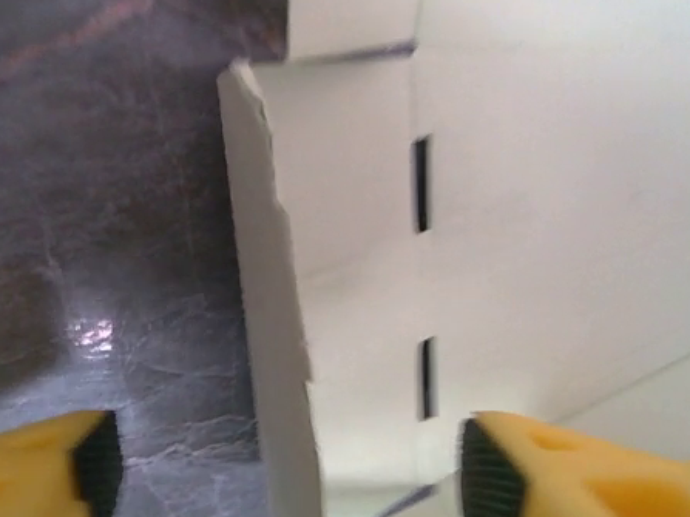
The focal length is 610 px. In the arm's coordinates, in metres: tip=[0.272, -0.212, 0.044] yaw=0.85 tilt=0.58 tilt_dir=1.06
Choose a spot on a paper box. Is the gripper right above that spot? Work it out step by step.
Paper box: at (511, 213)
Going straight down, the gripper lands at: (204, 347)
Error right in the image ≈ 0.080 m
Error up in the image ≈ 0.013 m
Image right, in the arm's axes = (cos(yaw), sin(yaw)) = (cos(0.85), sin(0.85)) = (0.660, 0.751)
Image up, in the arm's axes = (-sin(yaw), cos(yaw)) = (-0.751, 0.660)
Move = error right × image right + error up × image up = 0.080 × (0.660, 0.751) + 0.013 × (-0.751, 0.660) = (0.043, 0.069) m
Target = tip + move = (0.272, -0.212) + (0.043, 0.069) = (0.315, -0.143) m
Length of the move = √(0.043² + 0.069²) = 0.081 m
Lined up (within 0.02 m)? 0.081 ≥ 0.02, so no
